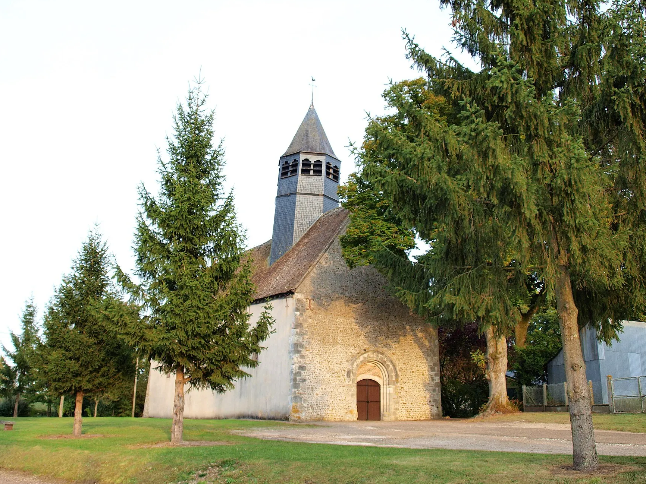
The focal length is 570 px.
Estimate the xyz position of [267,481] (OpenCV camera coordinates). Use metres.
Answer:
(-0.74, 3.23, 7.73)

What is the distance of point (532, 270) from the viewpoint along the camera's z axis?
1543 centimetres

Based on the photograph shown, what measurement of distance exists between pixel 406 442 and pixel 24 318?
30.9 meters

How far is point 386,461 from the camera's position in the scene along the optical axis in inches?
331

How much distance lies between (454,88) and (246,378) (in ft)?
58.6

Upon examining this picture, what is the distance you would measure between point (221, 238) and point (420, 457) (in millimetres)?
6403

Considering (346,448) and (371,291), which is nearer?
(346,448)

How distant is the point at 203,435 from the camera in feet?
46.7

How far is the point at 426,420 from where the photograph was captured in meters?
24.0

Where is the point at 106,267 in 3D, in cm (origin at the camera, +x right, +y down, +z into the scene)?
(-616, 73, 1616)

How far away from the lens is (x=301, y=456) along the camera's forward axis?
9140 mm

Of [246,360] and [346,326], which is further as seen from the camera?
[346,326]

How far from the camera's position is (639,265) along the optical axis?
857 cm

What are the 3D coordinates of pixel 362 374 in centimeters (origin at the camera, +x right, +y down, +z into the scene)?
(164, 554, 2404)

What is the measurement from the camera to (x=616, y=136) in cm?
864

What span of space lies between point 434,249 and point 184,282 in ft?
17.7

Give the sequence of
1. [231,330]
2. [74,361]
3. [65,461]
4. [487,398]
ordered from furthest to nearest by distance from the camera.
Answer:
[487,398], [74,361], [231,330], [65,461]

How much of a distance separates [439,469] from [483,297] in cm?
278

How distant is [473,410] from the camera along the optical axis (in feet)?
96.0

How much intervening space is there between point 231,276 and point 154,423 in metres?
11.3

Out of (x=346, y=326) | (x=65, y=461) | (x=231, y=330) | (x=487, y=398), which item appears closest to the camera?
(x=65, y=461)

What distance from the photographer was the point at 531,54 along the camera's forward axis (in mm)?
8714

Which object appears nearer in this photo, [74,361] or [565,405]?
[74,361]
